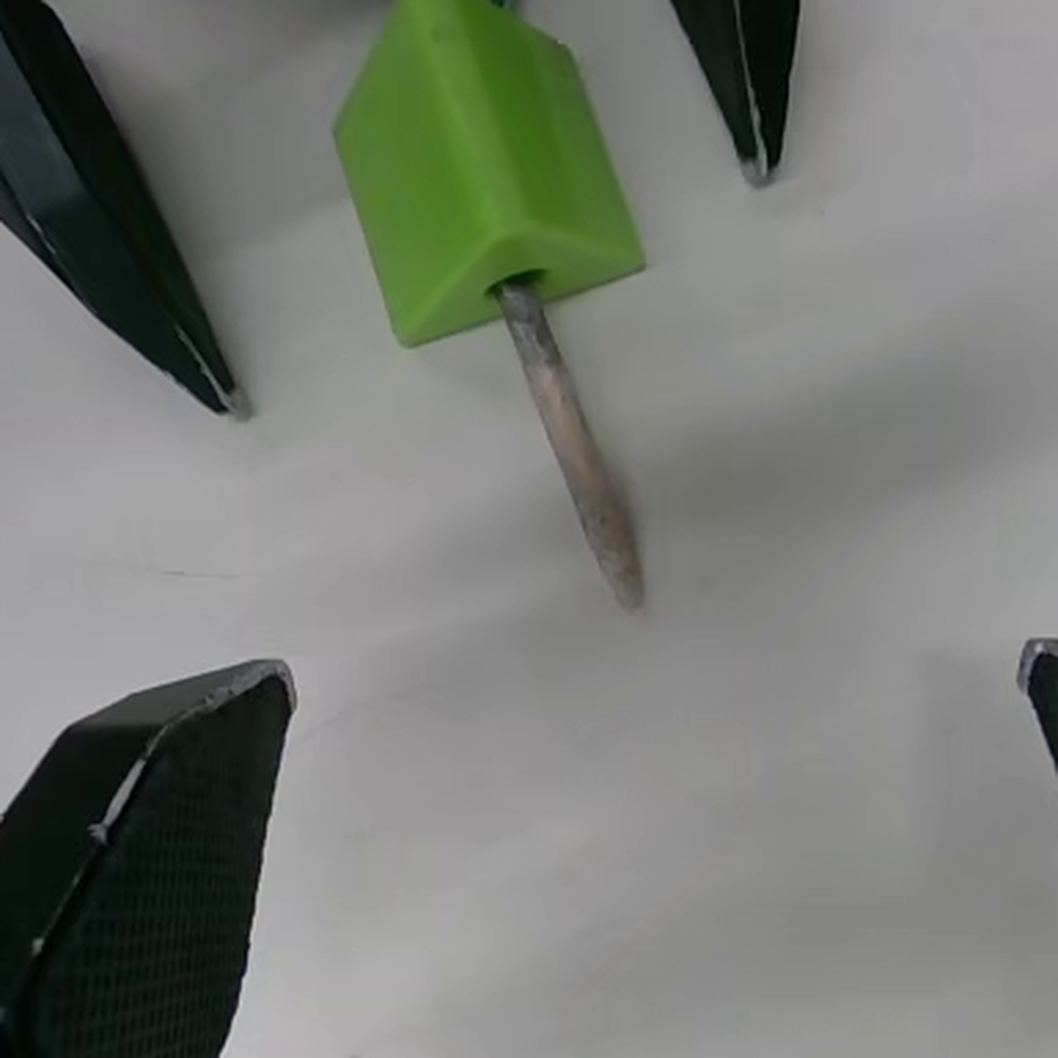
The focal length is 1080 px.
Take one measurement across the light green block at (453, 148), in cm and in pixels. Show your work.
Actual span ≈ 3.0 cm
Opposite edges: (351, 182), (589, 105)
Apparent span = √((589 − 351)² + (182 − 105)²) = 250 px
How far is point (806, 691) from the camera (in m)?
0.127
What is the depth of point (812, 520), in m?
0.126
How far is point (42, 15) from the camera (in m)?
0.116
